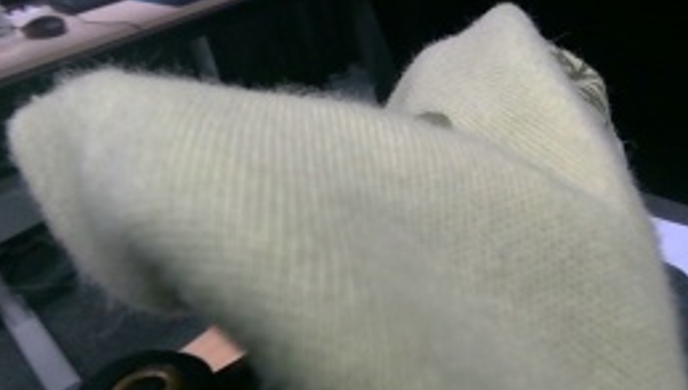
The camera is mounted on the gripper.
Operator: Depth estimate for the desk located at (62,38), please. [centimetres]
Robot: 117.7cm.
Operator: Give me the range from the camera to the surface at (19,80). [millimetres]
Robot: 1017mm.
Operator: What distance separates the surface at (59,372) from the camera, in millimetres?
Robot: 1402mm.
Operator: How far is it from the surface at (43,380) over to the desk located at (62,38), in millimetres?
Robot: 764mm.
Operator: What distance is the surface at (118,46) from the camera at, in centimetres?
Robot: 110.4cm.
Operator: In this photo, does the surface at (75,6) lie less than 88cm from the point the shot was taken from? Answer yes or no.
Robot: No.
